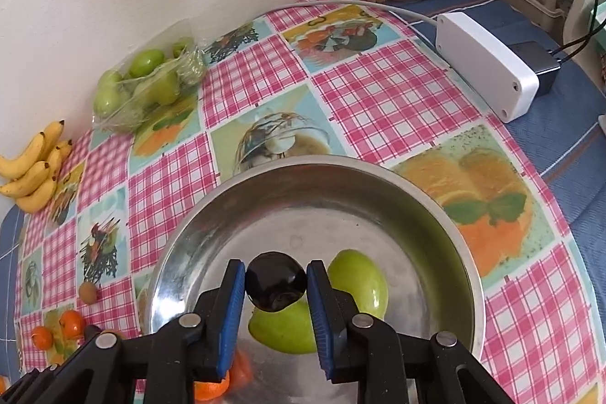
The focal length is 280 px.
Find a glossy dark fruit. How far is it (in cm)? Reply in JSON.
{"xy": [275, 287], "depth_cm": 11.5}
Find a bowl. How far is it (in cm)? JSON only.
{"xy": [441, 219], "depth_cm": 14.5}
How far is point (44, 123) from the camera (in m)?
0.411
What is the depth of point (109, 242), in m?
0.295
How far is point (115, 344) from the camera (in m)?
0.061
